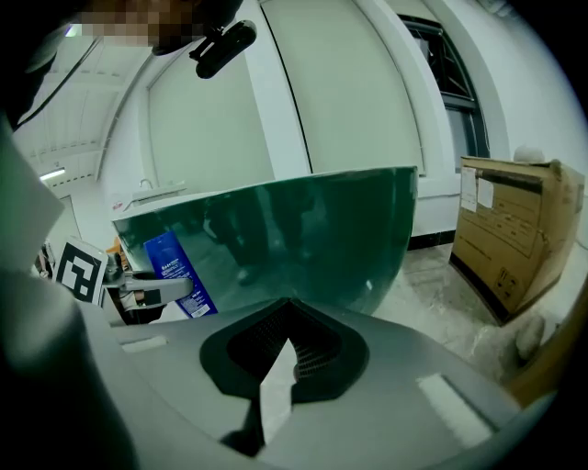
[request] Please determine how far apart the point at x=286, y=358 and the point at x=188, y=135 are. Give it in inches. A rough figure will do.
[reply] About 65in, straight-line.
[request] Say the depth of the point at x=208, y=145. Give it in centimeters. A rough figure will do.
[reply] It's roughly 90cm from the lens.
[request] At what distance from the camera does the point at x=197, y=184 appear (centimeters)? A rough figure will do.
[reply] About 105cm from the camera.
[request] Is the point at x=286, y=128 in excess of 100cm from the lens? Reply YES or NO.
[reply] NO
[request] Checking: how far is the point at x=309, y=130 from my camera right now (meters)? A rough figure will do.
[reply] Looks like 0.77m.
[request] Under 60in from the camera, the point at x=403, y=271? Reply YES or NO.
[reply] YES
